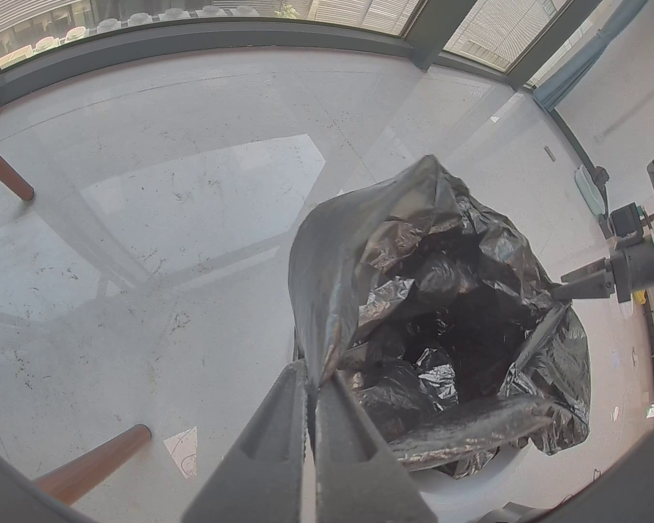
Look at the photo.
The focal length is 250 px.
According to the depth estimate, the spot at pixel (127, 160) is 13.3 inches from the camera.
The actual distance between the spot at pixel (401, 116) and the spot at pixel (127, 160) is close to 29.0 inches.
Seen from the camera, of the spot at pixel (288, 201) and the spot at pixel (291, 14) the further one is the spot at pixel (291, 14).
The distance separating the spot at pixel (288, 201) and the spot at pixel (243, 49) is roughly 21.1 inches.
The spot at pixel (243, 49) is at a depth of 21.7 inches.
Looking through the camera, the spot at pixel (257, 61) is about 21.8 inches away.
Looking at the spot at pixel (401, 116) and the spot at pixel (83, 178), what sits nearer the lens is the spot at pixel (83, 178).
